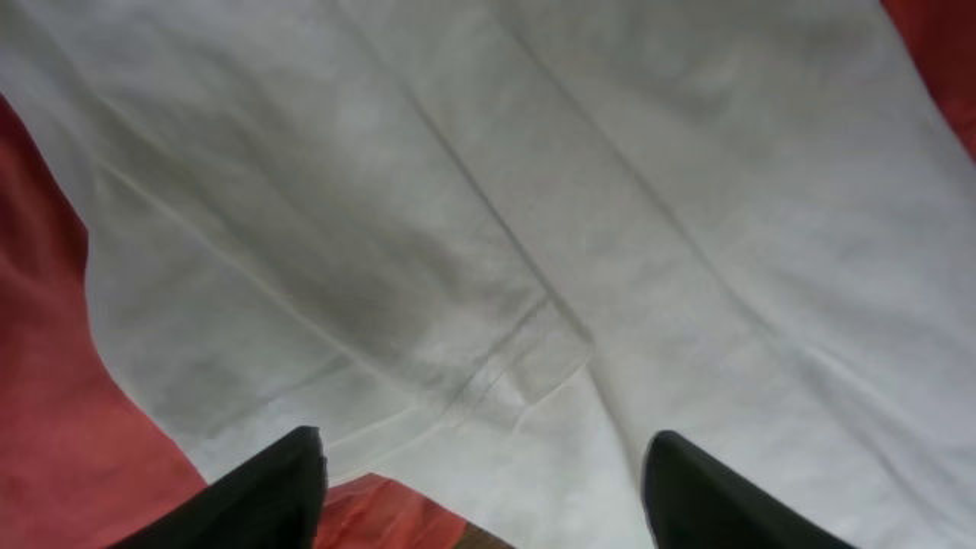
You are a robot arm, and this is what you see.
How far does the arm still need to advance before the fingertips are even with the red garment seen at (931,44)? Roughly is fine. 0.08 m ahead.
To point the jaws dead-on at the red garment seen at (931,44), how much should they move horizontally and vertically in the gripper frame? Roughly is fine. Go 0.13 m right and 0.07 m up.
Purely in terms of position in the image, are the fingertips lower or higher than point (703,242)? In the image, the fingertips appear lower than point (703,242).
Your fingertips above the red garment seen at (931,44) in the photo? No.
